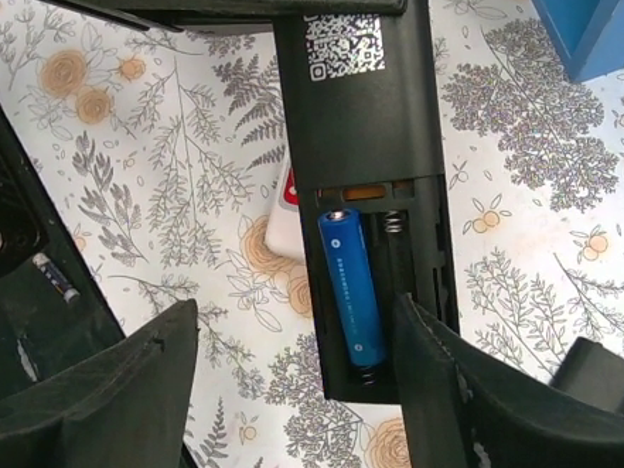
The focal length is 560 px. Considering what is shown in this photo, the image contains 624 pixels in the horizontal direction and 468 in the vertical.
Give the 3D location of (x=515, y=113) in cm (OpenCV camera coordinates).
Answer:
(12.6, -7.4, 34.7)

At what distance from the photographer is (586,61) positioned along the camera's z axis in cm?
31.9

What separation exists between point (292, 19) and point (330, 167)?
1.49 inches

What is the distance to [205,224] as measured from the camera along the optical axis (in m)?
0.365

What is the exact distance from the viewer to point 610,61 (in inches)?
12.91

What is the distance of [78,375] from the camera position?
0.092 m

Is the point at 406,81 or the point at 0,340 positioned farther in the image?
the point at 0,340

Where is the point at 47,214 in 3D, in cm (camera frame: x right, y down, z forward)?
(-19.0, -1.4, 39.4)

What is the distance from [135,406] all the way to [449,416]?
2.11 inches

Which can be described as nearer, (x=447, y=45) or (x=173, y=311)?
(x=173, y=311)

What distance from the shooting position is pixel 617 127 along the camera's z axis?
1.096 feet

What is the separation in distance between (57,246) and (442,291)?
1.061 ft

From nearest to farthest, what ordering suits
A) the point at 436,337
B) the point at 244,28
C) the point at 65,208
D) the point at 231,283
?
the point at 436,337
the point at 244,28
the point at 231,283
the point at 65,208

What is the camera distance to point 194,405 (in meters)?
0.339

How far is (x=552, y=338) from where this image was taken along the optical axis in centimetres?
31.3

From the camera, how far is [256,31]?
0.580ft

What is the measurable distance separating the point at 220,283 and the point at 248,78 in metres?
0.143

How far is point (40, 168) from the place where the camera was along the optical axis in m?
0.398

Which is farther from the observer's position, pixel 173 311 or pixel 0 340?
pixel 0 340

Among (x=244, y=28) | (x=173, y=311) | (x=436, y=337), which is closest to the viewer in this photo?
(x=436, y=337)

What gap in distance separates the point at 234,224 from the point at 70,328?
0.132 metres

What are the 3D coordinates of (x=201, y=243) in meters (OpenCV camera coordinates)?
(-0.072, 0.007, 0.363)

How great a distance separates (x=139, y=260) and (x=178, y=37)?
16.6 cm
